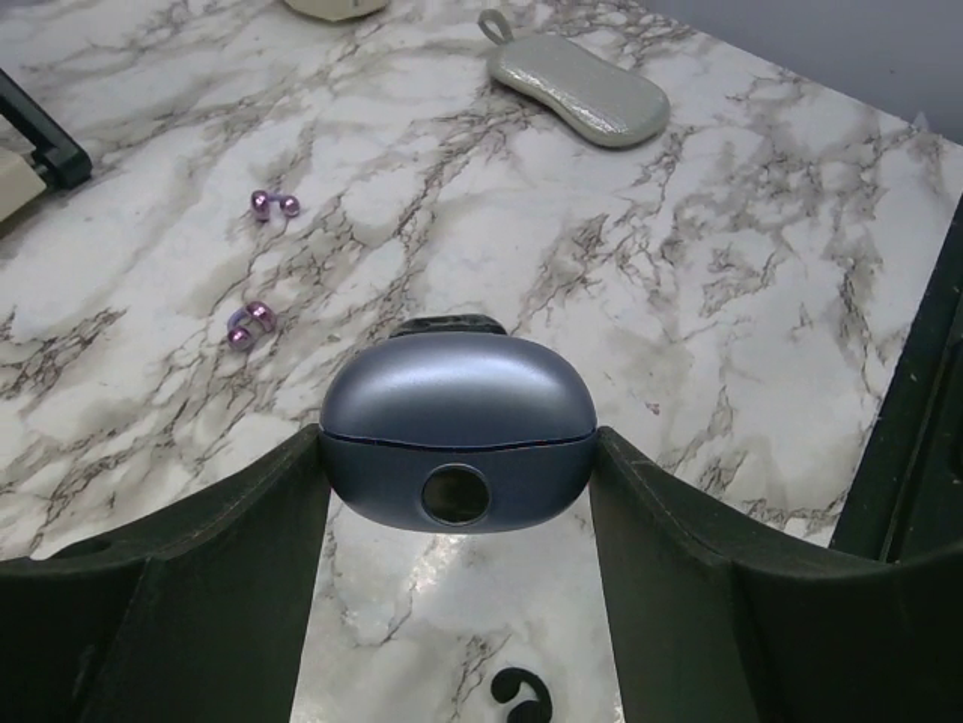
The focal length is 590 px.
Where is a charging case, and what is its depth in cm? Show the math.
Location: (456, 430)
Endpoints: (321, 432), (595, 432)
Span in the image = 595 − 321 = 274 px
Actual span ≈ 6.0 cm
Depth = focal length × actual span ÷ span in the image = 590 × 6.0 ÷ 274 = 12.9 cm
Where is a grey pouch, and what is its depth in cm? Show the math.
Location: (617, 109)
Endpoints: (497, 50), (660, 131)
Span in the image = √((660 − 497)² + (131 − 50)²) = 182 px
Actual span ≈ 15.0 cm
Depth = focal length × actual span ÷ span in the image = 590 × 15.0 ÷ 182 = 48.6 cm
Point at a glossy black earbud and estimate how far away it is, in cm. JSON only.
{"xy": [506, 684], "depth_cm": 24.1}
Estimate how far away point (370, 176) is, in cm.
40.7
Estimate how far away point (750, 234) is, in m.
0.415
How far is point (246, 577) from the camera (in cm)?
9.0
